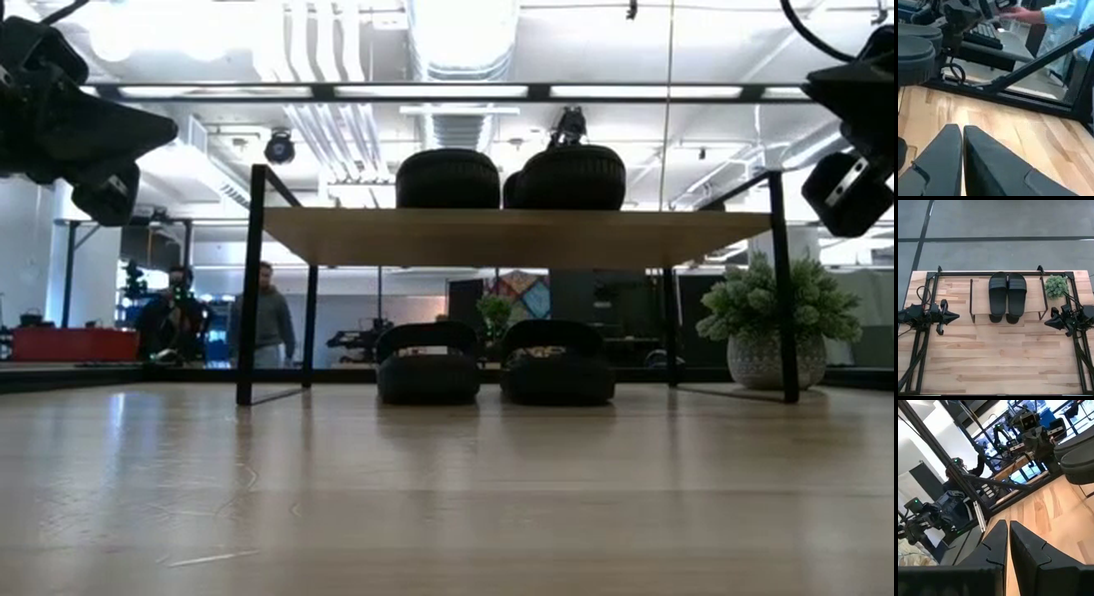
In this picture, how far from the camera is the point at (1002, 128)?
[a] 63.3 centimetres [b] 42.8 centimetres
[a] 63.3 centimetres
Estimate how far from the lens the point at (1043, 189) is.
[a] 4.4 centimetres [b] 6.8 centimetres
[b] 6.8 centimetres
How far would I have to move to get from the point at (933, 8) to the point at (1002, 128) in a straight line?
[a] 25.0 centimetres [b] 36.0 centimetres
[a] 25.0 centimetres
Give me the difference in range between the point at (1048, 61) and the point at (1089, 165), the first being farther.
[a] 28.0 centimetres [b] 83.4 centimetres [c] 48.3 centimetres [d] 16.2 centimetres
[d] 16.2 centimetres
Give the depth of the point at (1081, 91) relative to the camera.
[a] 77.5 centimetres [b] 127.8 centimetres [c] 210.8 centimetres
[a] 77.5 centimetres
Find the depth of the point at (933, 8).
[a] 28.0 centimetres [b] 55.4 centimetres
[b] 55.4 centimetres
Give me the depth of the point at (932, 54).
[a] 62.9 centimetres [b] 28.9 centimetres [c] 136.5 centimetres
[b] 28.9 centimetres
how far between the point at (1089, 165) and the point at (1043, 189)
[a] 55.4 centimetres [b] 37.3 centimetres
[a] 55.4 centimetres
